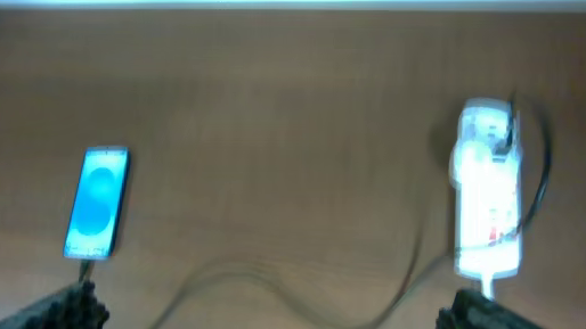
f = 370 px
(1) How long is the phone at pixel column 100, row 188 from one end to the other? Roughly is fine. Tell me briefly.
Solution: The real-world length of the phone at pixel column 100, row 188 comes to approximately 17cm.
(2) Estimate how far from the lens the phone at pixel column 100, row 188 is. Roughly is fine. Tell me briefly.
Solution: Measured from the camera, the phone at pixel column 100, row 188 is 54cm away.
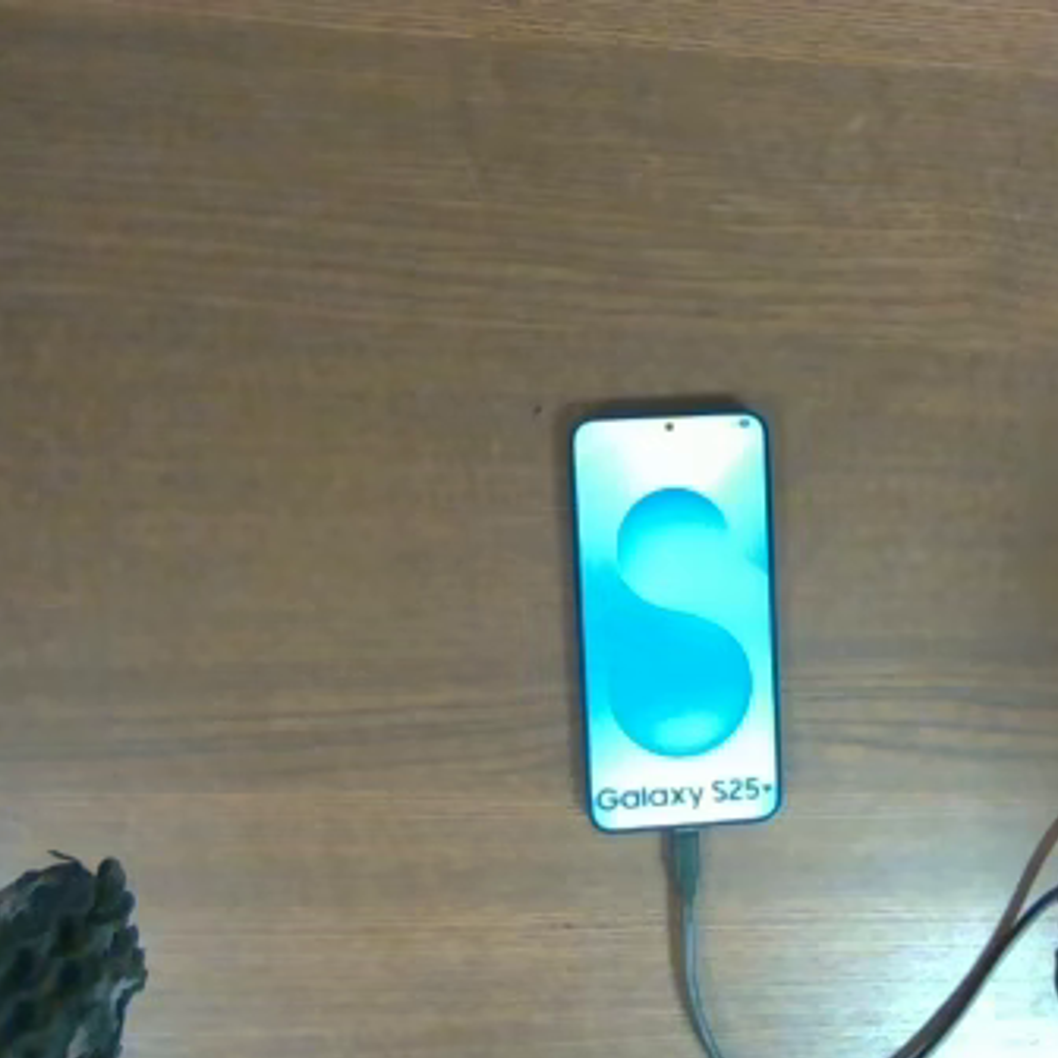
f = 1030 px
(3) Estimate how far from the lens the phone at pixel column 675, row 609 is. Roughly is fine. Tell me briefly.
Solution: Measured from the camera, the phone at pixel column 675, row 609 is 39cm away.
